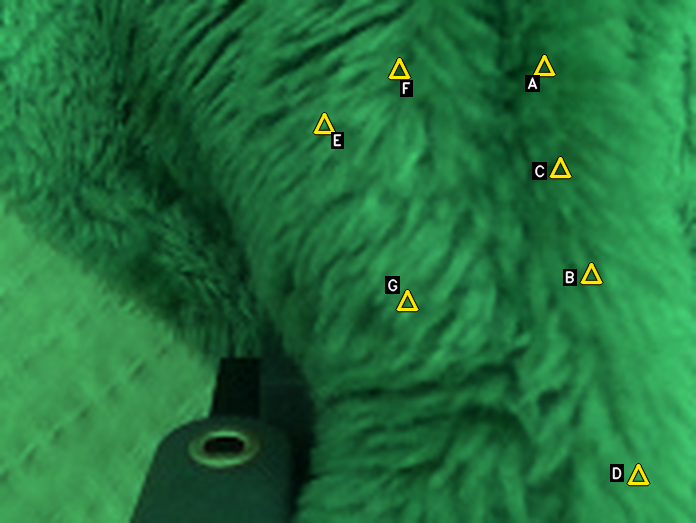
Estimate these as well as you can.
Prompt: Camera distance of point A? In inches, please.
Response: roughly 2.6 inches

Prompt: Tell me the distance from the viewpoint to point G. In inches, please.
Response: roughly 2.6 inches

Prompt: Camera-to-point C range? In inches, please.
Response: roughly 2.6 inches

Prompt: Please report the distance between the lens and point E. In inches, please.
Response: roughly 2.7 inches

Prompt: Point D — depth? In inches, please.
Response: roughly 2.5 inches

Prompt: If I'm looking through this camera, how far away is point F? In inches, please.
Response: roughly 2.7 inches

